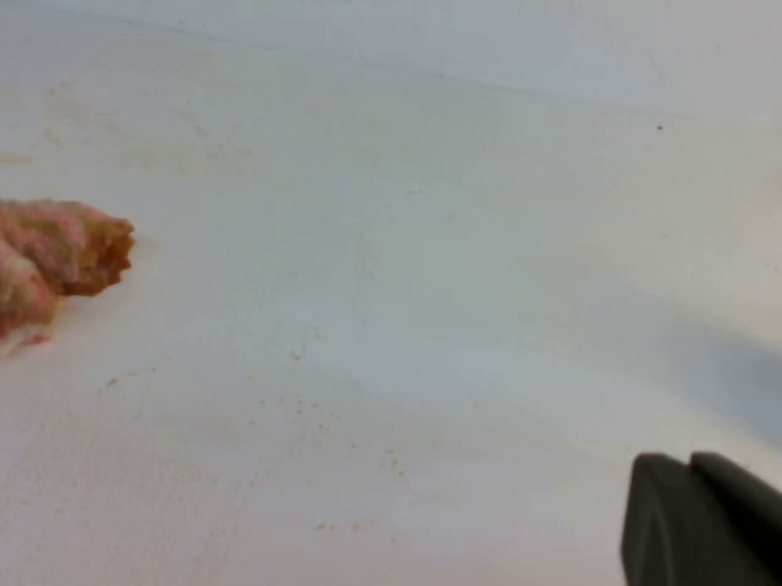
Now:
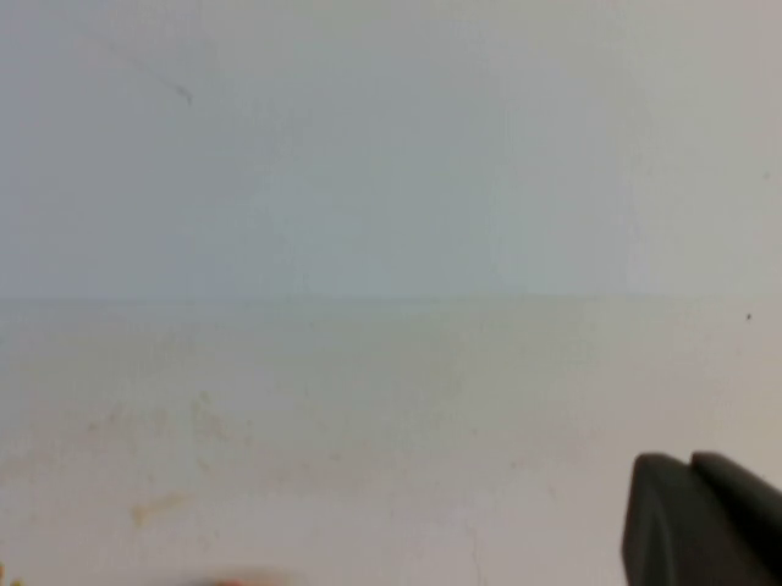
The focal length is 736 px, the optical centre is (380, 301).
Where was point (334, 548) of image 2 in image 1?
[175, 203]
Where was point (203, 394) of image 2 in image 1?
[37, 72]
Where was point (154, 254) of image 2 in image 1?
out of view
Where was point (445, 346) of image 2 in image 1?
[332, 78]
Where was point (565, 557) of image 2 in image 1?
[439, 239]
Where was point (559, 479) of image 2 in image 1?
[441, 185]
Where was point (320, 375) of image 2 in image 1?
[185, 77]
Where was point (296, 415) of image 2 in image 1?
[149, 102]
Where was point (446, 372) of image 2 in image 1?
[330, 97]
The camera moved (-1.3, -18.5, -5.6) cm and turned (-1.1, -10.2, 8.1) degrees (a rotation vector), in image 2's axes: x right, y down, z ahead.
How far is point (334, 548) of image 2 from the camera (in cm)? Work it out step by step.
In image 1: (175, 203)
Lens distortion: small
With the camera's turn undone = (175, 203) rotated by (1.1, 10.2, -8.1) degrees = (298, 212)
Parallax in y = 212 − 548 = -336 px
Pixels from centre = 212 − 301 = -89 px
Depth = (focal length × move down − pixels from centre × move ahead) / parallax = (736 × (-18.5) − (-89) × (-5.6)) / (-336) = (-13616 − 498.4) / (-336) = -14114.4 / (-336) = 42.0 cm
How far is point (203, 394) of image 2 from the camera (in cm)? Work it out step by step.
In image 1: (37, 72)
Lens distortion: small
With the camera's turn undone = (37, 72) rotated by (1.1, 10.2, -8.1) degrees = (157, 111)
Parallax in y = 111 − 394 = -283 px
Pixels from centre = 111 − 301 = -190 px
Depth = (focal length × move down − pixels from centre × move ahead) / parallax = (736 × (-18.5) − (-190) × (-5.6)) / (-283) = (-13616 − 1064) / (-283) = -14680 / (-283) = 51.9 cm
